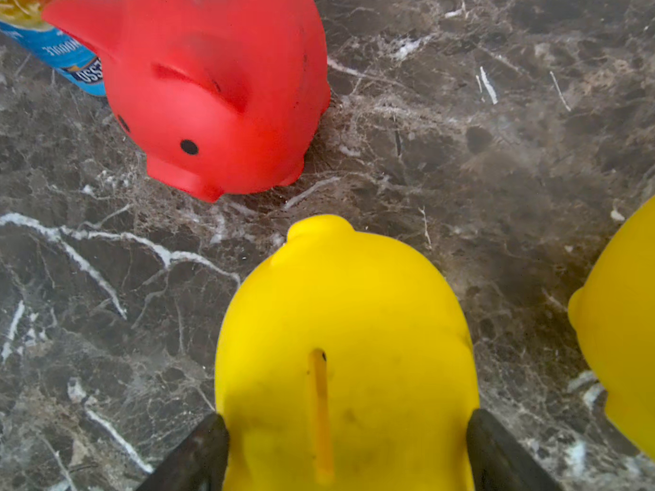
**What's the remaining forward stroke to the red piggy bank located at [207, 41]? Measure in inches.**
2.9

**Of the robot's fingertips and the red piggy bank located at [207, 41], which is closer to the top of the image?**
The red piggy bank located at [207, 41].

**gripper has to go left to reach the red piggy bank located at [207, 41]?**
Yes.

